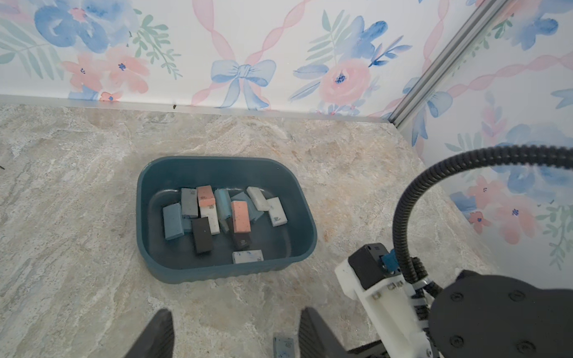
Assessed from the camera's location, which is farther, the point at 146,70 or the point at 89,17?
the point at 146,70

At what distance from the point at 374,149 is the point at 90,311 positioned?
64.4cm

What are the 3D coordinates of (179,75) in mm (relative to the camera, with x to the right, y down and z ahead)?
(-215, -194, 519)

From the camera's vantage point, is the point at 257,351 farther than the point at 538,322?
Yes

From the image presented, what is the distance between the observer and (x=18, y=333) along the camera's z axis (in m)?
0.257

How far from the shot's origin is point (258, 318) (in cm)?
37.9

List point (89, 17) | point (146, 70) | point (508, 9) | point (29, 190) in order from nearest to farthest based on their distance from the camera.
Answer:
point (29, 190) < point (89, 17) < point (146, 70) < point (508, 9)

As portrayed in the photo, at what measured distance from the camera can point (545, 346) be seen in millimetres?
153

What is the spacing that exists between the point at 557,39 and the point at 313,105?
461mm

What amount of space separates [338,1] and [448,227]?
487 mm

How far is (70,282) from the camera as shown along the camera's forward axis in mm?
301

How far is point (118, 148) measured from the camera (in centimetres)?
42.6

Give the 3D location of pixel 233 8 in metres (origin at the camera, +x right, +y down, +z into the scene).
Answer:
(-0.095, -0.284, 0.470)

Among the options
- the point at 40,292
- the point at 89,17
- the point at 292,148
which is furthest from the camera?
the point at 292,148

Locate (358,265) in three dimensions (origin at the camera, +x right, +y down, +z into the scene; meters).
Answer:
(0.062, 0.074, 0.278)

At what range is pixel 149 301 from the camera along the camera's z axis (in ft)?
1.080

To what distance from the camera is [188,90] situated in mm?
553

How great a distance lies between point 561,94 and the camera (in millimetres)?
616

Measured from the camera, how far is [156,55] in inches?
18.58

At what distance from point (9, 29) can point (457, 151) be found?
94.9 centimetres

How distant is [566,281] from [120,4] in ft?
3.019

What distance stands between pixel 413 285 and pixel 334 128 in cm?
50.4

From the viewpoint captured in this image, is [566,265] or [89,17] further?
[566,265]
